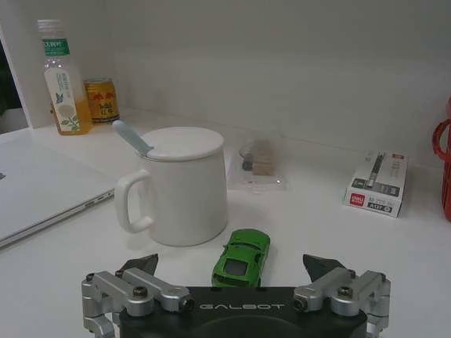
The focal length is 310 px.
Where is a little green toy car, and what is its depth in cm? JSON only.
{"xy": [241, 255], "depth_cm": 25.4}
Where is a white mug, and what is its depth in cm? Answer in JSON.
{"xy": [177, 187], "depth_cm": 27.1}
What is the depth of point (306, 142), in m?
0.55
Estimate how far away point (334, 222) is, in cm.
33.3
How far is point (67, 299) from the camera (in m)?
0.24
